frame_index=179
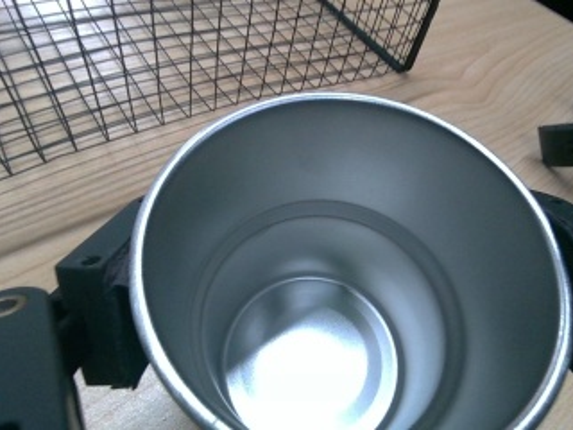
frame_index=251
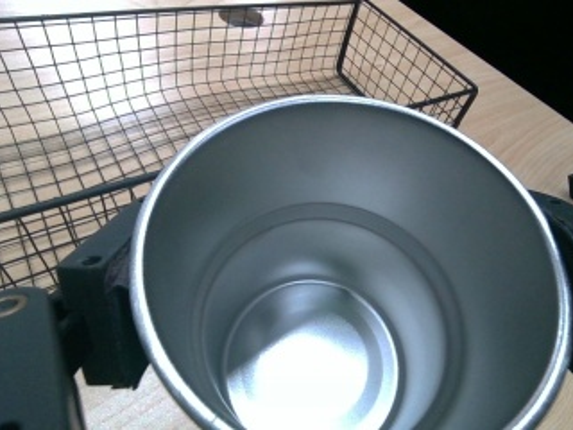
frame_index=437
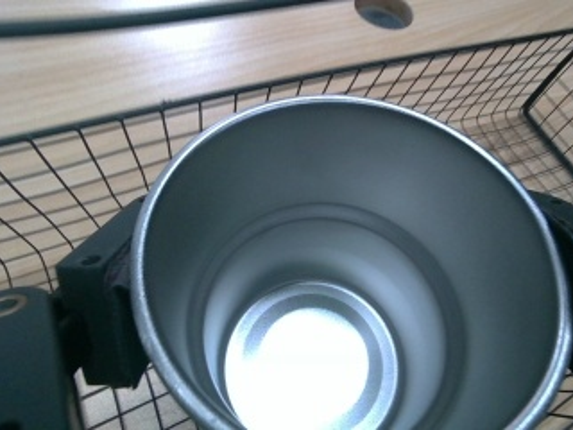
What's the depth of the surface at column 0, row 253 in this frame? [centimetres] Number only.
18.5
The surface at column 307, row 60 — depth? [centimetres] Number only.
26.9
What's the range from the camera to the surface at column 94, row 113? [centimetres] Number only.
22.8
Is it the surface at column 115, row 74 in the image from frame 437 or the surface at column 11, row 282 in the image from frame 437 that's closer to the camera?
surface at column 11, row 282 in the image from frame 437
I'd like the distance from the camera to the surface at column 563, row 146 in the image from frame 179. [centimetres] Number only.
20.0
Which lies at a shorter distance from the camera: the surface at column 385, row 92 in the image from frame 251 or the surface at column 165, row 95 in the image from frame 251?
surface at column 165, row 95 in the image from frame 251
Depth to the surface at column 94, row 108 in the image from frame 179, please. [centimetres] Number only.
20.1
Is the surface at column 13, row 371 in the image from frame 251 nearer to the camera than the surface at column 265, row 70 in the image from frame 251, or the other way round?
surface at column 13, row 371 in the image from frame 251
